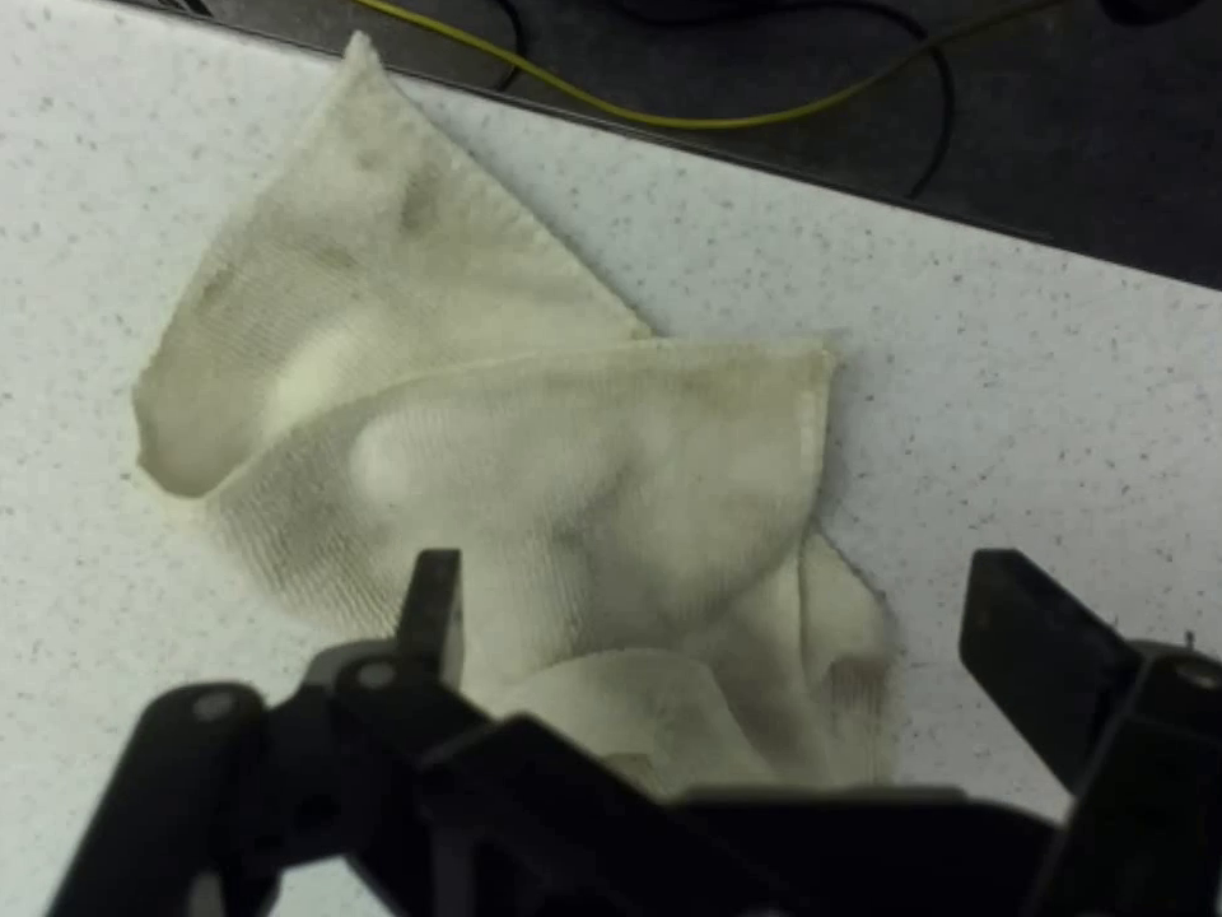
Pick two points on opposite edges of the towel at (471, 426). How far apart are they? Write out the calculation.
True span ≈ 21.4 cm
Edges: (209, 252), (885, 700)
Span in pixels = √((885 - 209)² + (700 - 252)²) = 811 px
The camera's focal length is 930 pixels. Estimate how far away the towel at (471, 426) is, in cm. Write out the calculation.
Depth = focal length × true span / span in pixels = 930 × 21.4 / 811 = 24.5 cm
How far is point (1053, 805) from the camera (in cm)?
27.8
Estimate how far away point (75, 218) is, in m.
0.23
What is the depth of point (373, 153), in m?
0.21
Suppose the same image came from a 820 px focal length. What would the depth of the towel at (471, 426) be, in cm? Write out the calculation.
Depth = focal length × true span / span in pixels = 820 × 21.4 / 811 = 21.6 cm
